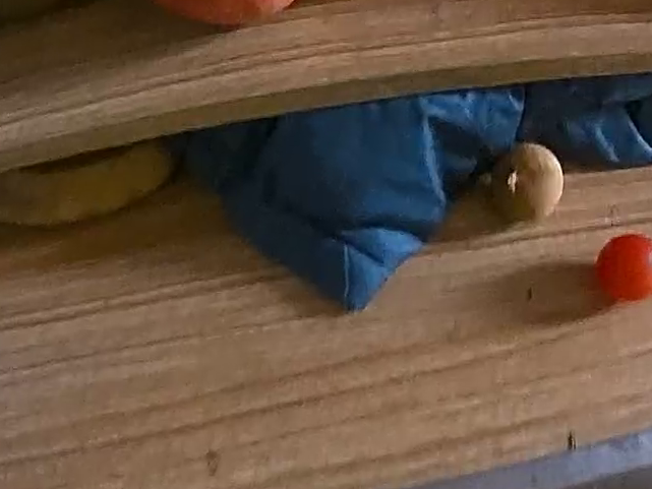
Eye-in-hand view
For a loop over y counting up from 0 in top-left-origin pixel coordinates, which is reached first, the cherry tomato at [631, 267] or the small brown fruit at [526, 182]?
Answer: the small brown fruit
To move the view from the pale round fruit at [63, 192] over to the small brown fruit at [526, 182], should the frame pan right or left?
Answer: right
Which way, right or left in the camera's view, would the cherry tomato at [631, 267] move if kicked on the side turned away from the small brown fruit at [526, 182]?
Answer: left
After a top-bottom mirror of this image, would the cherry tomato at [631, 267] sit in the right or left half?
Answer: right
